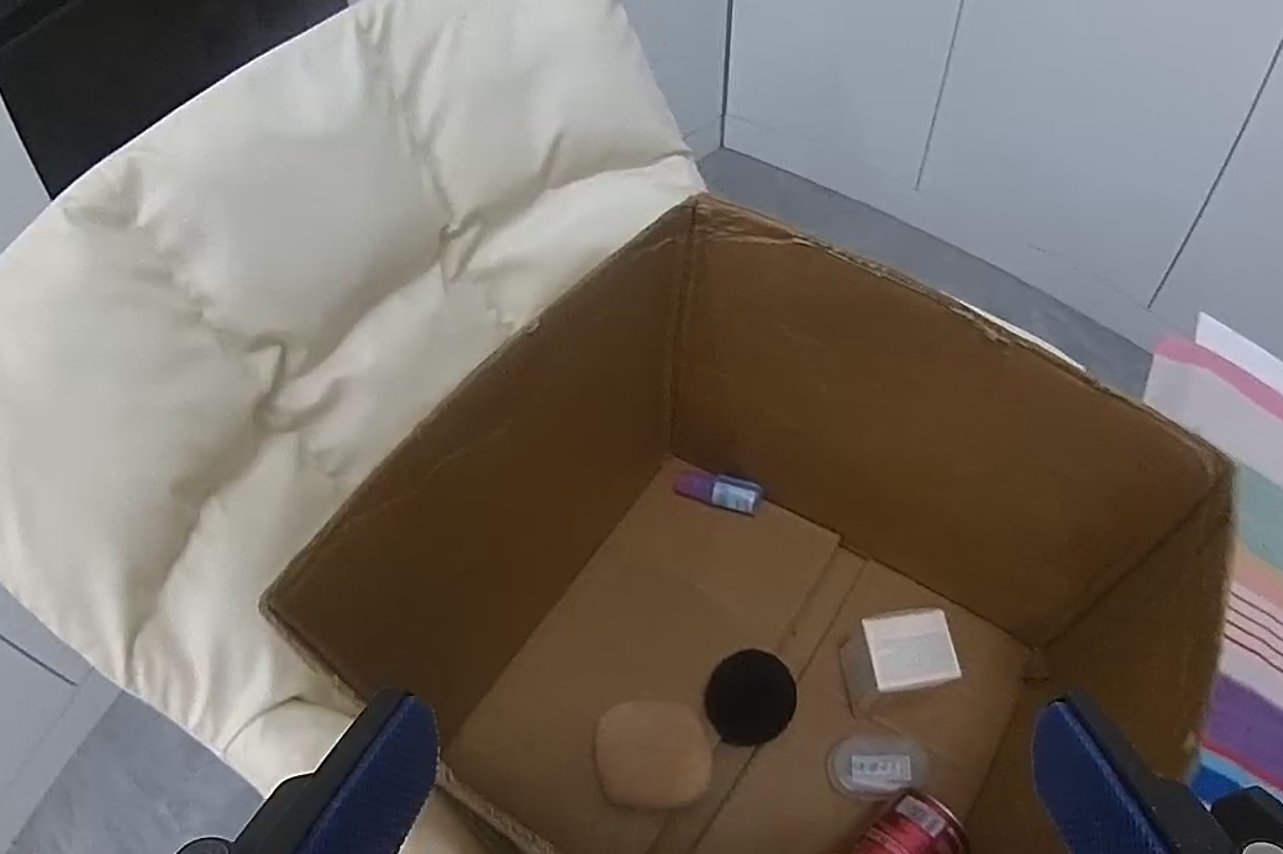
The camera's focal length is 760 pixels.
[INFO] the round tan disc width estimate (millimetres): 63
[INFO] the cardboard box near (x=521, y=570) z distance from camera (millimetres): 395
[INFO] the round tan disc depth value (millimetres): 393
